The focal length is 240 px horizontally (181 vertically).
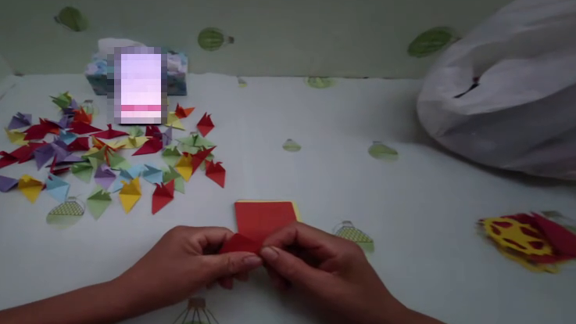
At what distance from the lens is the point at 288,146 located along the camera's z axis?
0.411 meters

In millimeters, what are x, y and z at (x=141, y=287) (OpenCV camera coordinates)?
(-102, 123, 148)

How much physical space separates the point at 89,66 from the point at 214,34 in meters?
0.234

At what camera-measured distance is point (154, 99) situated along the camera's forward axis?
1.286 feet

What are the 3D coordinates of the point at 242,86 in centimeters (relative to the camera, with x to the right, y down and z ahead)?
(-9.2, -20.3, 51.2)

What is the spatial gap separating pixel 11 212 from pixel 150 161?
0.196m

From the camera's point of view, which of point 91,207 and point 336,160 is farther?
point 336,160

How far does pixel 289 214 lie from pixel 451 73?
281 millimetres

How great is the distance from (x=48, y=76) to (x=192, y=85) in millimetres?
306

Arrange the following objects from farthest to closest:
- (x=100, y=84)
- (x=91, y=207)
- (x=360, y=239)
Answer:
(x=100, y=84)
(x=360, y=239)
(x=91, y=207)

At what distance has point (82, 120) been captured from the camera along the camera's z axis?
1.032 ft

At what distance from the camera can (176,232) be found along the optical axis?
193mm

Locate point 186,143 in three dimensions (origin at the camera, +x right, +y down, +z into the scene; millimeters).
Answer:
(-152, -39, 355)

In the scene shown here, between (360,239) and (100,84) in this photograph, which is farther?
(100,84)

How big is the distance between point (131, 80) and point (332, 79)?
0.407 m

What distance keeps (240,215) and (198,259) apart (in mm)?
110

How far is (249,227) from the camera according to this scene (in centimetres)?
27.7

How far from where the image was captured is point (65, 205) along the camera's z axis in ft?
0.737

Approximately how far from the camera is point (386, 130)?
0.489 metres

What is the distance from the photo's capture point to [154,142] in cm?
33.6

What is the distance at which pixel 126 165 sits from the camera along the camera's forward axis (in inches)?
11.56

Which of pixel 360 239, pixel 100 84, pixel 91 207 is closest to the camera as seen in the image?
pixel 91 207

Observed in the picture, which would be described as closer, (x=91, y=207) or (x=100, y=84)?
(x=91, y=207)
